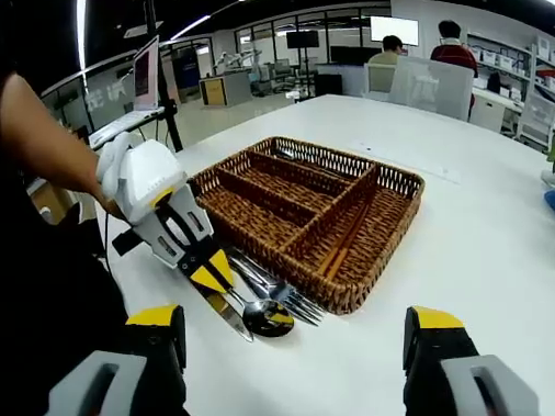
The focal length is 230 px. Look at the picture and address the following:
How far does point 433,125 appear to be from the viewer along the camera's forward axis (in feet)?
2.27

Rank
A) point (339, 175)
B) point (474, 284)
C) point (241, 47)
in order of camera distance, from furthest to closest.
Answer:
1. point (241, 47)
2. point (339, 175)
3. point (474, 284)

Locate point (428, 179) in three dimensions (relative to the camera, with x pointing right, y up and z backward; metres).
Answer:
(0.326, 0.062, -0.424)

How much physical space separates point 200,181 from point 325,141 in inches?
14.46

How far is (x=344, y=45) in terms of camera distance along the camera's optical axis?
4.75 metres

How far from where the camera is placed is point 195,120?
14.111 ft

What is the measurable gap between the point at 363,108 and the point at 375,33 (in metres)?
2.40

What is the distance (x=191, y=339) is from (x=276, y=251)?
0.507ft

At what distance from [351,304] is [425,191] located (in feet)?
1.00

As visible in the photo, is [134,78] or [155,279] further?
[134,78]

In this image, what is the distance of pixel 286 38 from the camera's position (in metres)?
3.57

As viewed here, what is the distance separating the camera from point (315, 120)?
782mm

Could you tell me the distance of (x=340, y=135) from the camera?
64.8 centimetres

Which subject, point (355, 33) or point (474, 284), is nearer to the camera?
point (474, 284)

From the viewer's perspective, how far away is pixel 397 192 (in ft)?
1.22

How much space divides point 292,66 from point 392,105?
5251mm

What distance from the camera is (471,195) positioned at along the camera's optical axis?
359 millimetres

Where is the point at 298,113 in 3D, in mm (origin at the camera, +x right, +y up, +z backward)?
(83, 379, -875)

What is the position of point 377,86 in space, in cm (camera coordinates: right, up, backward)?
(93.5, 116.0, -182.9)

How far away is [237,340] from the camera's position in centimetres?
23.1

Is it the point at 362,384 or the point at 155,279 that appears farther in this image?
the point at 155,279

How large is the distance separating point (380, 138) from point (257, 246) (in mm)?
523

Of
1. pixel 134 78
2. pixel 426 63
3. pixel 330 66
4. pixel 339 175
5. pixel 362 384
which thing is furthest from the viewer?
pixel 330 66
